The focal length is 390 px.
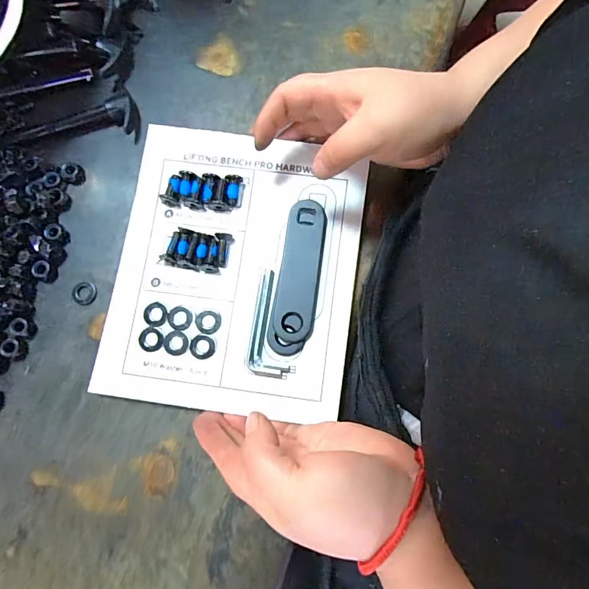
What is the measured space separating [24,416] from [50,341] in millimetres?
60

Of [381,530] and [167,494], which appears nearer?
[381,530]

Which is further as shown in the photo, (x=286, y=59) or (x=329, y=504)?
(x=286, y=59)

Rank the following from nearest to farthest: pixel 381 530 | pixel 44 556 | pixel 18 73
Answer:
pixel 381 530 → pixel 44 556 → pixel 18 73

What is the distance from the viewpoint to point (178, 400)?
0.299 m

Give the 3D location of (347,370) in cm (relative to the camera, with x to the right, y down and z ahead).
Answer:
(4.0, 5.8, 30.2)

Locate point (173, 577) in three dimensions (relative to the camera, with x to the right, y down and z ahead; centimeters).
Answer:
(-8.8, 20.6, 28.7)

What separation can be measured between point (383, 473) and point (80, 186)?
1.091 ft

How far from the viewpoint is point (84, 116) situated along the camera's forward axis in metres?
0.352

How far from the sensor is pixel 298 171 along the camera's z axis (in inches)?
12.87

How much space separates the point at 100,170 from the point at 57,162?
3.6 cm

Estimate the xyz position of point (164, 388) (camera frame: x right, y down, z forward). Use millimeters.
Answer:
(-99, 72, 301)

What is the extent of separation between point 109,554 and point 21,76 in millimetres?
402

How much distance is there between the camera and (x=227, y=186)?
319 mm

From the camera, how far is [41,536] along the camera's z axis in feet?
0.951

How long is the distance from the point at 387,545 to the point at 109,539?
0.219 metres

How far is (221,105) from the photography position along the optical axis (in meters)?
0.361

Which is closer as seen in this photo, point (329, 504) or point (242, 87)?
point (329, 504)

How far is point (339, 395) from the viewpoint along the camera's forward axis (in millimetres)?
295

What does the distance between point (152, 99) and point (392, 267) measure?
0.867 ft

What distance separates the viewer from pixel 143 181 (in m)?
0.335

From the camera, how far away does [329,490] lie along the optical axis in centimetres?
19.5

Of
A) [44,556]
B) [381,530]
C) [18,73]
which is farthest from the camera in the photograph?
[18,73]
